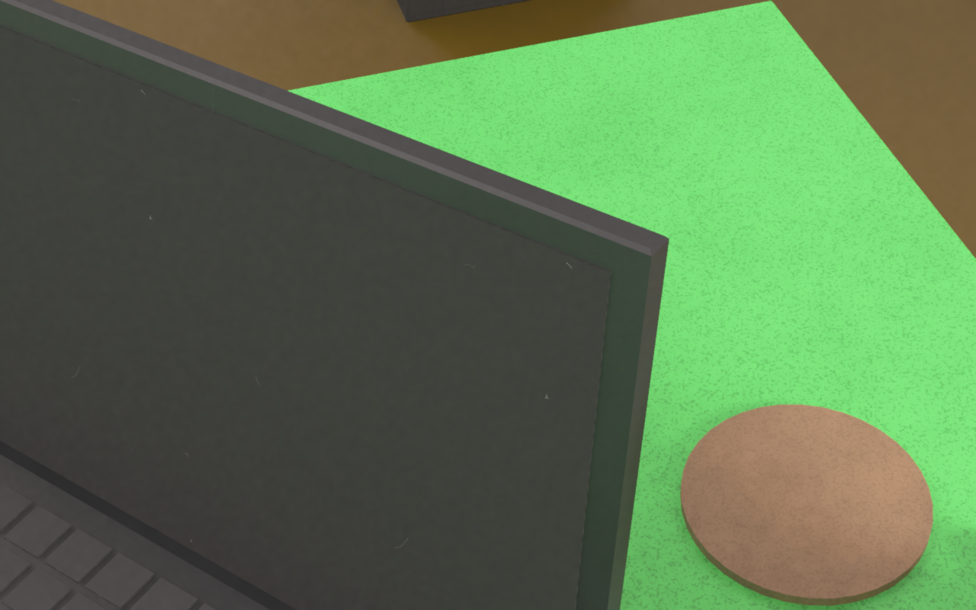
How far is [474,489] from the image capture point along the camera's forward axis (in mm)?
386

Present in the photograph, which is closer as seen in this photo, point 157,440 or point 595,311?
point 595,311

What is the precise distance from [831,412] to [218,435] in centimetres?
22.9

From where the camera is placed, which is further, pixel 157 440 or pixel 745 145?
pixel 745 145

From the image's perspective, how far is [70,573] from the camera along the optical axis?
19.32 inches

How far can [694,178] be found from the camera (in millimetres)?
650

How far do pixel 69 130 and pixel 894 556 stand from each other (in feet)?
0.973

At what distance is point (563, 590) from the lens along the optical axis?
38.7cm

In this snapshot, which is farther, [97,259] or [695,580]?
[695,580]

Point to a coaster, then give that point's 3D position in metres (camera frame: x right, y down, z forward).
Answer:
(806, 505), at (0.110, 0.069, 0.513)

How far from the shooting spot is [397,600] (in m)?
0.433

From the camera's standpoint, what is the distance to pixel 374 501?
0.415 m

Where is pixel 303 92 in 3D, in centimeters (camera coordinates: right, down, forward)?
(-8.8, -10.1, 70.7)

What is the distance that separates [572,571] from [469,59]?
0.391 meters

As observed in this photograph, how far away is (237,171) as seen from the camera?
1.231 feet

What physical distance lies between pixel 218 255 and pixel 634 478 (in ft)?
0.415

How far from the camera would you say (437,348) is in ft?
1.202

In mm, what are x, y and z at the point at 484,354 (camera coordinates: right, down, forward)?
(-1, 12, 358)
